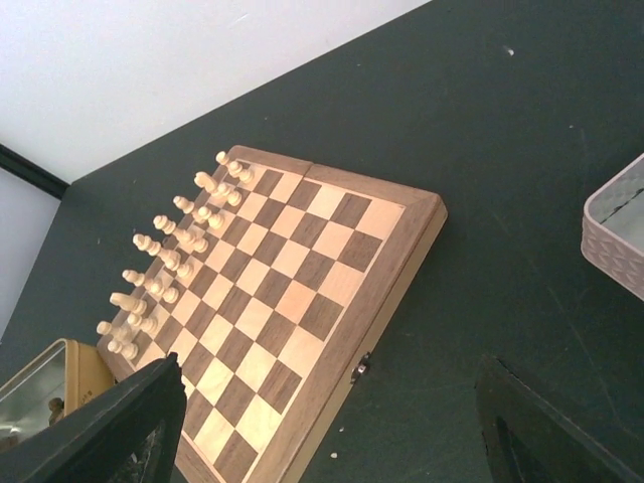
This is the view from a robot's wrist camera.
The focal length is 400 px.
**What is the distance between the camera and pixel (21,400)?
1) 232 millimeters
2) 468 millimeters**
2

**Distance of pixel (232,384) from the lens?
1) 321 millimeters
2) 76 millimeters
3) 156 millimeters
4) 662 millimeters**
1

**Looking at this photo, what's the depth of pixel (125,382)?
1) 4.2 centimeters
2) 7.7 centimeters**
2

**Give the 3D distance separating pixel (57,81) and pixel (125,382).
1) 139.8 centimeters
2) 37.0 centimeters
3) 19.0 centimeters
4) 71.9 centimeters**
4

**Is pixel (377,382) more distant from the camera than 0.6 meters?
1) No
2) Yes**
1

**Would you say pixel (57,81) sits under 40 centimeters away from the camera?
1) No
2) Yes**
1

